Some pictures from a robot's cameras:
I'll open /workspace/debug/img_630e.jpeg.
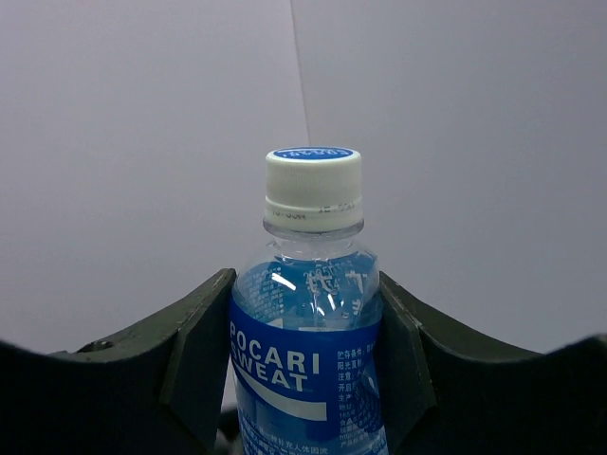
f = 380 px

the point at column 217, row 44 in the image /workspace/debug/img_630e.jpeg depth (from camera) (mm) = 504
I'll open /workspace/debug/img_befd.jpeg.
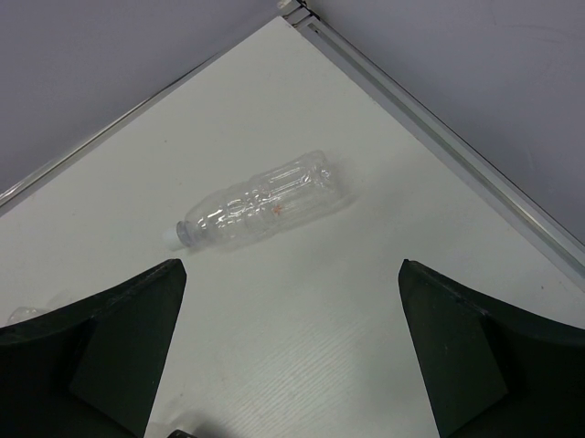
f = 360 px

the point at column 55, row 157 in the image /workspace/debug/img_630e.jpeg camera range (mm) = 411
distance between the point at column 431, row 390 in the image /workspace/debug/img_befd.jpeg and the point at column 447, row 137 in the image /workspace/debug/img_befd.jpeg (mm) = 374
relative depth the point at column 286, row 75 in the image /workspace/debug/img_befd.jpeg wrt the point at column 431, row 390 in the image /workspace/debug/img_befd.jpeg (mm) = 405
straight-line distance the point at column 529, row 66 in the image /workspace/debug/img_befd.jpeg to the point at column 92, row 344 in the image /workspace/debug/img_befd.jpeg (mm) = 367
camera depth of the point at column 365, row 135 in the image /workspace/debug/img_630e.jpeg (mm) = 504
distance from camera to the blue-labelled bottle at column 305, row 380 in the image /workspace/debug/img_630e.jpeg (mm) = 103
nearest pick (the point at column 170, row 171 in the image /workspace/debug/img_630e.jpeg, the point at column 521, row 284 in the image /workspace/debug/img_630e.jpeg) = point at column 521, row 284 in the image /workspace/debug/img_630e.jpeg
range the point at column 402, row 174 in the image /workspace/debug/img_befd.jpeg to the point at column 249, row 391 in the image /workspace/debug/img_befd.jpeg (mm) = 289
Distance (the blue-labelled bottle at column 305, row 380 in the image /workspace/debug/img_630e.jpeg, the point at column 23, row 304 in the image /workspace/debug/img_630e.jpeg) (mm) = 428
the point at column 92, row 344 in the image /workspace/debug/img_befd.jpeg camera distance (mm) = 84
